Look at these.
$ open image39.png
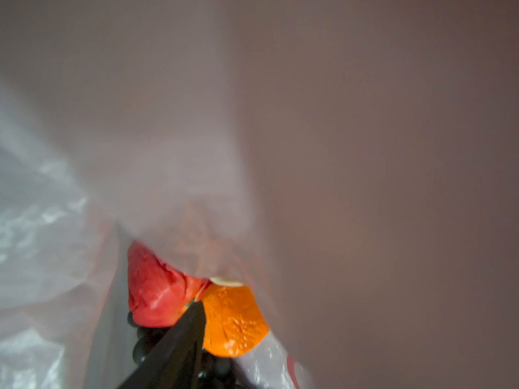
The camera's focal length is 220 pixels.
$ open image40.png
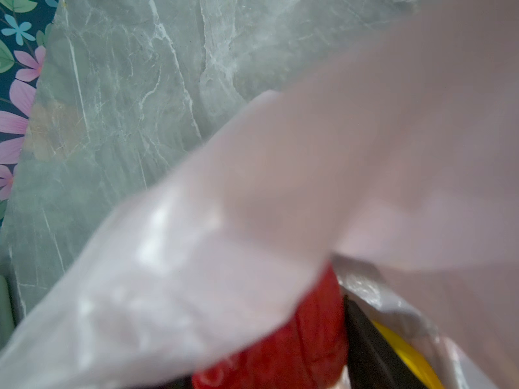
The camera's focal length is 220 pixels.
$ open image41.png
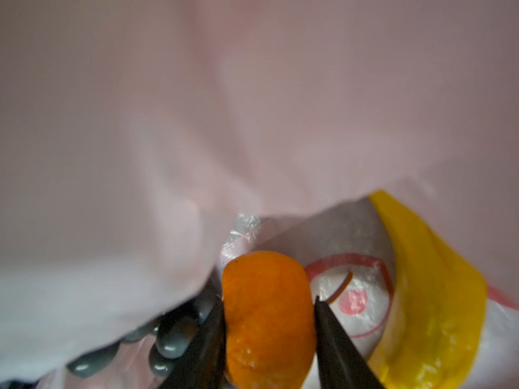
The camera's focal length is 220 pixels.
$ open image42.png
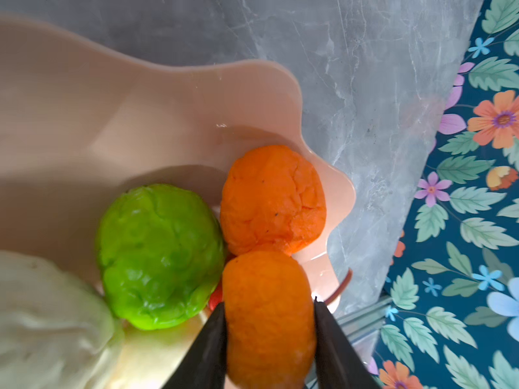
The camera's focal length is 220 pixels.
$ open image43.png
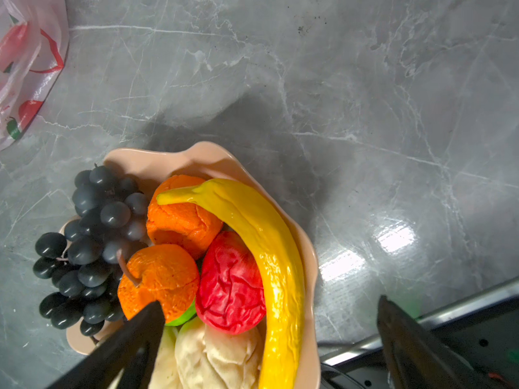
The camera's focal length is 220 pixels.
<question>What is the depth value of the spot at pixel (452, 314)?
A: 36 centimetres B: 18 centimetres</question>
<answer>B</answer>
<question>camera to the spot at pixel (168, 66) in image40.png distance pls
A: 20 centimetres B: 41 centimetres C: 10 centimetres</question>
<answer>A</answer>
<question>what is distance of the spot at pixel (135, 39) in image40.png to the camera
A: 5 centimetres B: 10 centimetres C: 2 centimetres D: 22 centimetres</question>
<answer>D</answer>
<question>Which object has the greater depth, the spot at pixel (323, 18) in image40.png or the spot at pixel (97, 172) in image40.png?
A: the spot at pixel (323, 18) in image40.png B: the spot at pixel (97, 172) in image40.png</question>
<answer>B</answer>
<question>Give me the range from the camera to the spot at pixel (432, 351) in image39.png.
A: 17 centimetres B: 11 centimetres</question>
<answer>B</answer>
